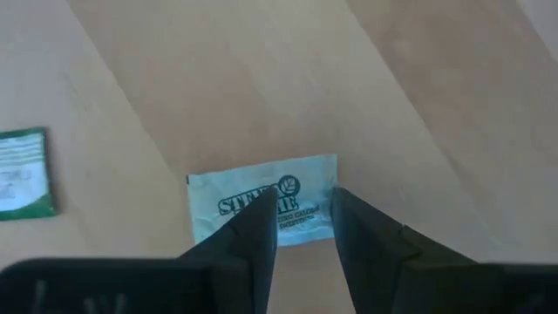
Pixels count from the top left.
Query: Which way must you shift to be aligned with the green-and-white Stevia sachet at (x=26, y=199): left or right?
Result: Left, I think.
